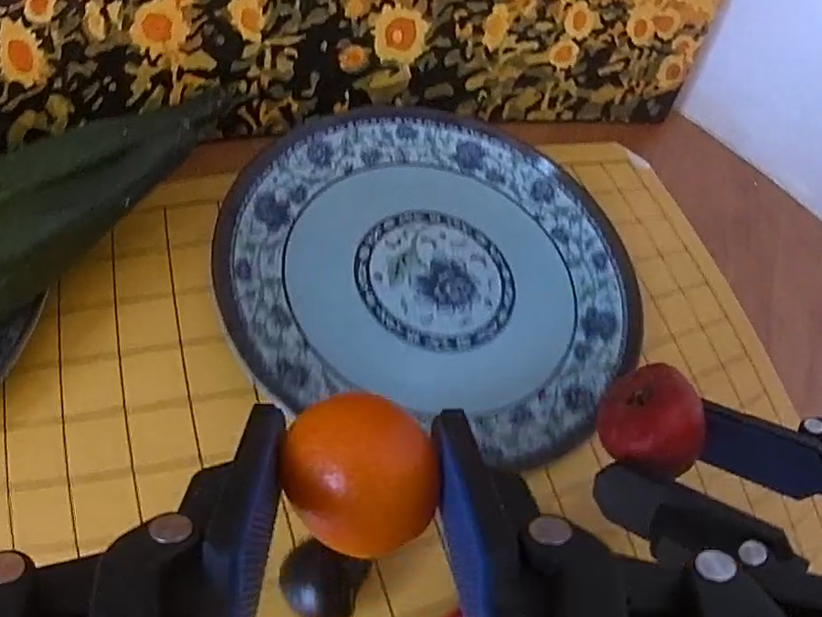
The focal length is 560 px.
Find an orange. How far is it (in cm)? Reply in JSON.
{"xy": [358, 464], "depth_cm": 9.9}
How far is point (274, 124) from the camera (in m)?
0.267
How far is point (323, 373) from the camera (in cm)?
19.2
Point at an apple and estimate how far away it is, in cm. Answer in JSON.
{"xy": [652, 420], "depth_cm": 12.1}
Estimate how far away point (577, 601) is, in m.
0.061
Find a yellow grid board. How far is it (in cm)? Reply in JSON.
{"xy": [130, 390], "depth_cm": 18.5}
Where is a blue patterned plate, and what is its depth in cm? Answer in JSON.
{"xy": [414, 259], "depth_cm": 23.0}
